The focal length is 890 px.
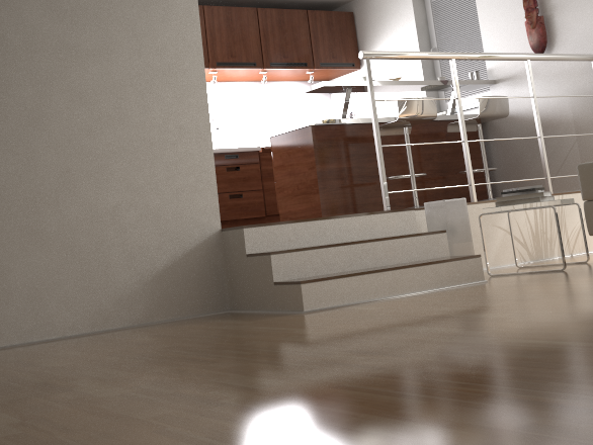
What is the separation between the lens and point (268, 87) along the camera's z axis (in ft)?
31.3

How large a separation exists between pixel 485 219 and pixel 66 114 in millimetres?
2975

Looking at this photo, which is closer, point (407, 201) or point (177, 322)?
point (177, 322)

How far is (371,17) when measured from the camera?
922 centimetres

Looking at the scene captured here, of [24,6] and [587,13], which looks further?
[587,13]

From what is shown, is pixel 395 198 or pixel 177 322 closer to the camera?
pixel 177 322

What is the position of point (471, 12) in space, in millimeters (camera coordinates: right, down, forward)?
(1651, -1965, 8210)

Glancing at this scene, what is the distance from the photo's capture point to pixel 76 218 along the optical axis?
15.0 ft

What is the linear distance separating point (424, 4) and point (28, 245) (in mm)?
5541

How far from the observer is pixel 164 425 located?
203 cm

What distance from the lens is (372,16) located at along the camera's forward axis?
920 centimetres

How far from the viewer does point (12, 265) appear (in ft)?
14.4

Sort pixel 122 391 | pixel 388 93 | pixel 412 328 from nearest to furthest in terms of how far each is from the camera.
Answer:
1. pixel 122 391
2. pixel 412 328
3. pixel 388 93

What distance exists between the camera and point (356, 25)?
945 centimetres

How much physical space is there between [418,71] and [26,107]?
5.05m

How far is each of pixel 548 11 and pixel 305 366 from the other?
5512 mm

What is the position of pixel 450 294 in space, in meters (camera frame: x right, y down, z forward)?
(0.75, 0.34, 4.49)

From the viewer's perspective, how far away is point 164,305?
190 inches

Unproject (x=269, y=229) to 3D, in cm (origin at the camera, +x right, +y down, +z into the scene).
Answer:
(-15, 3, 491)

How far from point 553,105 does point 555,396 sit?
19.3 ft

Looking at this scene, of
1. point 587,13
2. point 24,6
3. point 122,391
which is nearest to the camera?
point 122,391

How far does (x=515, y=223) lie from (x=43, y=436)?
15.5ft

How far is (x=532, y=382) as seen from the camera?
204cm
